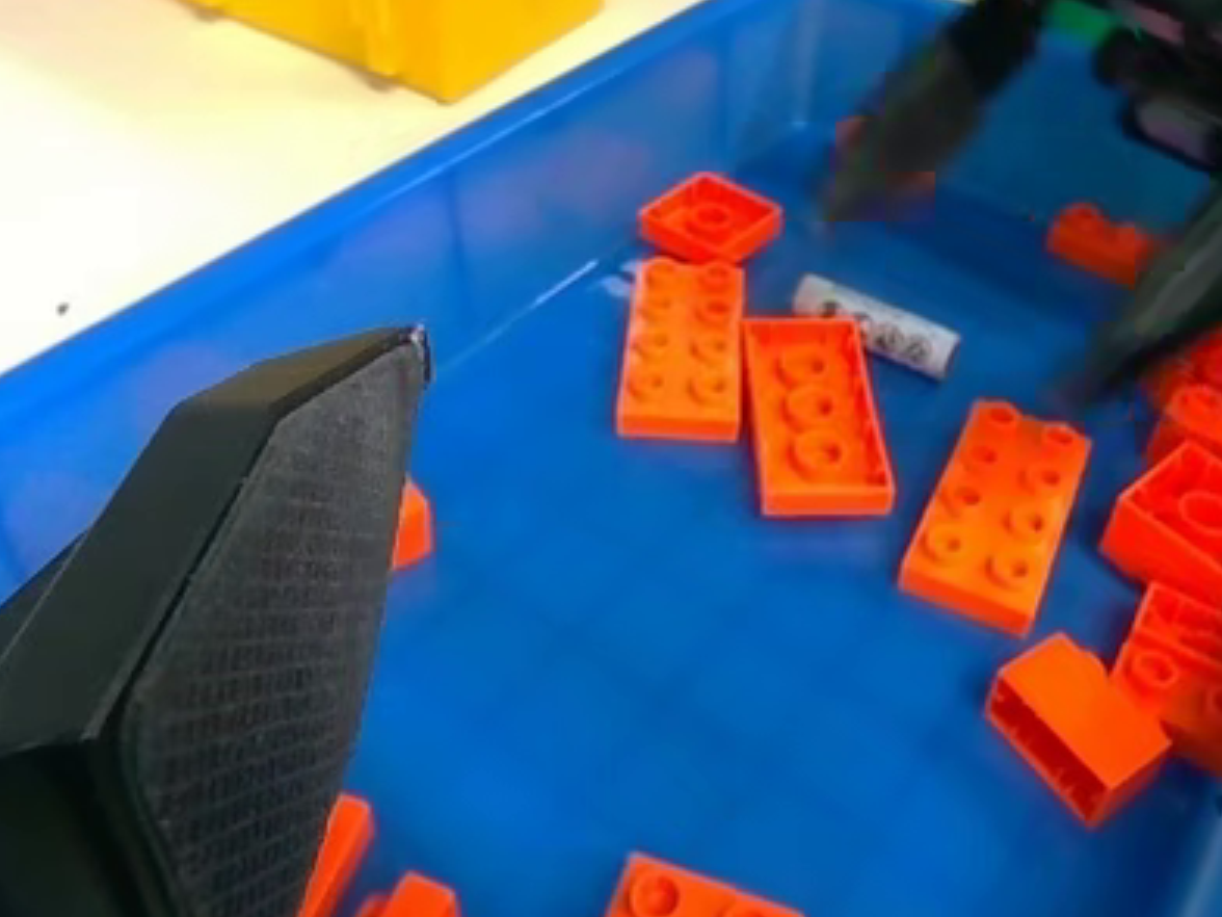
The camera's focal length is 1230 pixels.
Prompt: Which image direction, right or left, takes a centred tool toward the silver-grey battery at (899, 335)?
Response: Right.

Prompt: Counting pixel rows from the top of the image, which of the silver-grey battery at (899, 335) or the orange brick at (995, 522) has the lower row index?
Response: The silver-grey battery.

